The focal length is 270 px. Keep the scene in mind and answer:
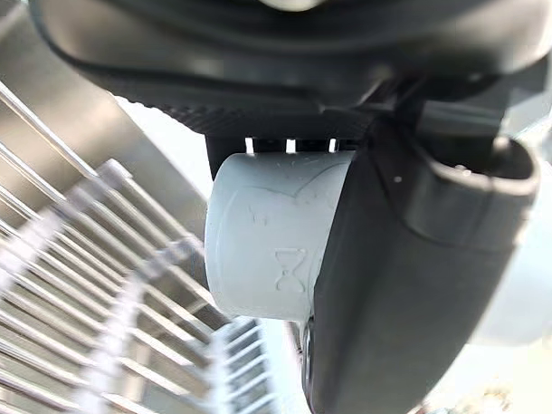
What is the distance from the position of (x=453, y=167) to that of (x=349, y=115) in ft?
0.090

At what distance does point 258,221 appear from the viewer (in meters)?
0.084

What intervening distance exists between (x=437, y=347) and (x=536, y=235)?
4.4 centimetres

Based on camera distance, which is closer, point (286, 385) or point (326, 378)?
point (326, 378)

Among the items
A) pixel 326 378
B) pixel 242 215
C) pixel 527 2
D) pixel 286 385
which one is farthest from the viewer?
pixel 286 385

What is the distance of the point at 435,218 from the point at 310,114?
0.036m

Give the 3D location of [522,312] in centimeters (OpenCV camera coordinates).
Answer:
(6.9, 2.9, 7.0)

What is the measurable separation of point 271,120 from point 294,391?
0.888ft

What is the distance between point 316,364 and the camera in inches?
2.69

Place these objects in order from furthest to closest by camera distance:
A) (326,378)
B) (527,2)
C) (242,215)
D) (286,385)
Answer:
(286,385) → (242,215) → (326,378) → (527,2)

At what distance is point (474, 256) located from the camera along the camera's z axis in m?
0.044

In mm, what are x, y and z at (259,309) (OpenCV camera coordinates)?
(-5, 33, 87)

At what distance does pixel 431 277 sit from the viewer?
4.7 centimetres

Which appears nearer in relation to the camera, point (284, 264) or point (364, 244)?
point (364, 244)

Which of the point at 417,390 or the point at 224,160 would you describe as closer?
the point at 417,390

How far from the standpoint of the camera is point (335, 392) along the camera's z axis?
63 mm

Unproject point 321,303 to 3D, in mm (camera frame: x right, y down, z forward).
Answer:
(12, 24, 66)

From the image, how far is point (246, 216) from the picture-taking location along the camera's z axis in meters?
0.085

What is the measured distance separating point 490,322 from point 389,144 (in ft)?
0.215

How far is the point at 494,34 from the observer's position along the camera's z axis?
40 mm

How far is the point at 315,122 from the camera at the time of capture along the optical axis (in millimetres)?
70

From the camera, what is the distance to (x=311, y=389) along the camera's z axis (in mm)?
72
